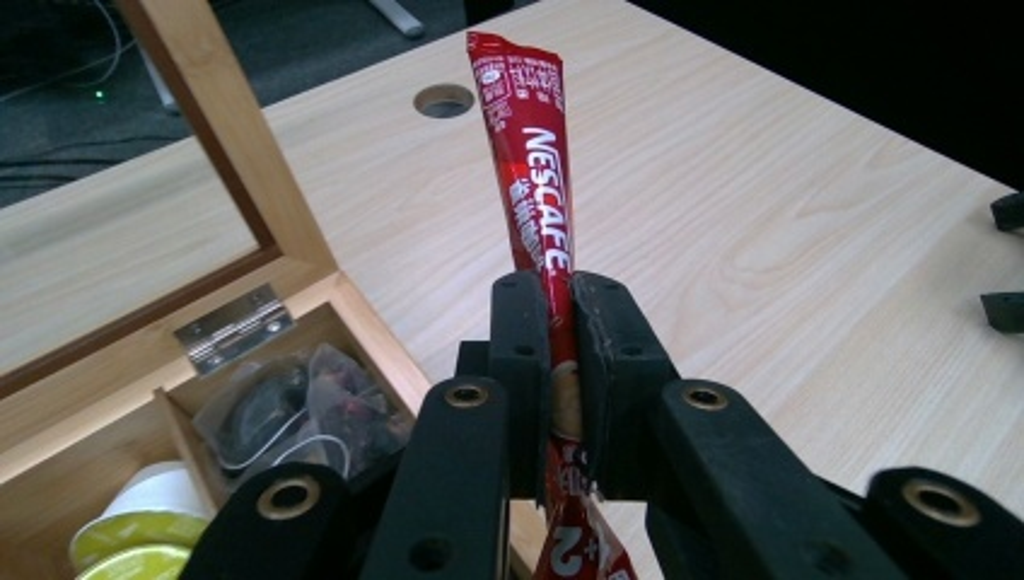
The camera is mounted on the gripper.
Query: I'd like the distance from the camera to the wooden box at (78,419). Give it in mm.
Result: Approx. 183mm.
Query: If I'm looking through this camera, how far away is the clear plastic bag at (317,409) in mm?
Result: Approx. 194mm.
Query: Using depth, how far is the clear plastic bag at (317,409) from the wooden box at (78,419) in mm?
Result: Approx. 81mm.
